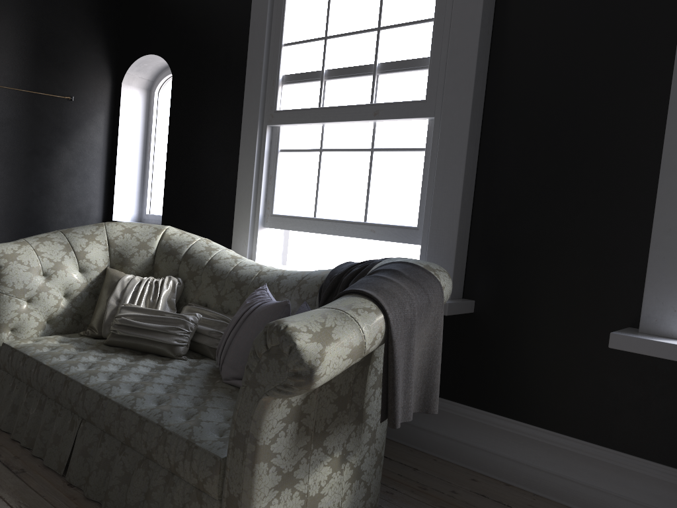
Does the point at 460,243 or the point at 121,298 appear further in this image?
the point at 121,298

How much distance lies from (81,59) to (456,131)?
3894mm

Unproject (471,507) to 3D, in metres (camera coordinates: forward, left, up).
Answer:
(2.74, -0.62, -1.13)

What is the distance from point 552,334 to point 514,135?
1051mm

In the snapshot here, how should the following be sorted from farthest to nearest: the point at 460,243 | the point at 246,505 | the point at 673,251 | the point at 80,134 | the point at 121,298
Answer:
the point at 80,134
the point at 121,298
the point at 460,243
the point at 673,251
the point at 246,505

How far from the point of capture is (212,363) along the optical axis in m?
3.15

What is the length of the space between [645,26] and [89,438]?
312 cm

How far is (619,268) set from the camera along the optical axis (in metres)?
2.75

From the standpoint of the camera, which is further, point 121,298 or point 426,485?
point 121,298

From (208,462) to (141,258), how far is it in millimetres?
2075

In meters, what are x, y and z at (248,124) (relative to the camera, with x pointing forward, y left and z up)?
(4.21, 0.64, 1.02)

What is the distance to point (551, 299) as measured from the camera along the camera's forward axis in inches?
116

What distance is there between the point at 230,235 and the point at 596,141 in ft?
8.95

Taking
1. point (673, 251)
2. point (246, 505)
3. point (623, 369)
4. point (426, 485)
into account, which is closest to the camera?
point (246, 505)

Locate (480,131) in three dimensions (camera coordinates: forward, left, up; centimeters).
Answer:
(319, -77, 73)

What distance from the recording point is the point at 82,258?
12.0ft

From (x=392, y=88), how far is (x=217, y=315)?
1.68m

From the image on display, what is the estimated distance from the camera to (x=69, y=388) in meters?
2.74

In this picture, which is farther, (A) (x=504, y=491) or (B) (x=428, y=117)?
(B) (x=428, y=117)

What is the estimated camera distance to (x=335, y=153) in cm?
383

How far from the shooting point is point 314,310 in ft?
6.43

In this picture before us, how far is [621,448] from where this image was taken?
274cm

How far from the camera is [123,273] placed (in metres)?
3.71
